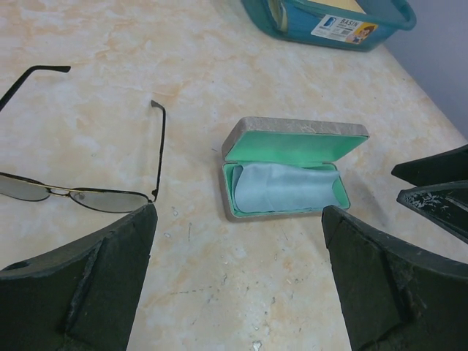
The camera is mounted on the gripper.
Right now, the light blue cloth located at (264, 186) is 18.1 centimetres from the gripper tips.
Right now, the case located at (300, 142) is 17.8 centimetres from the gripper tips.
